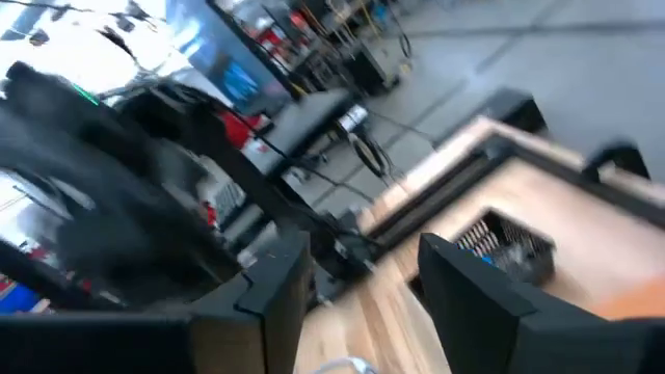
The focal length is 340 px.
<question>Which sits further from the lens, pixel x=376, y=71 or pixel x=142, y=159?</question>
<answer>pixel x=376, y=71</answer>
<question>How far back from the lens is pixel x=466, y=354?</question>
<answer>3.0 inches</answer>
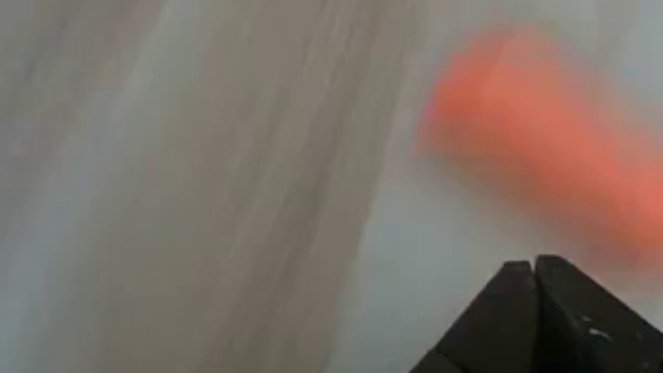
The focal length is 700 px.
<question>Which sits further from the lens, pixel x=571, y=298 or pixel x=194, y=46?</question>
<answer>pixel x=194, y=46</answer>
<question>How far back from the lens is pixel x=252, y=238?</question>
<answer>4.5 inches</answer>
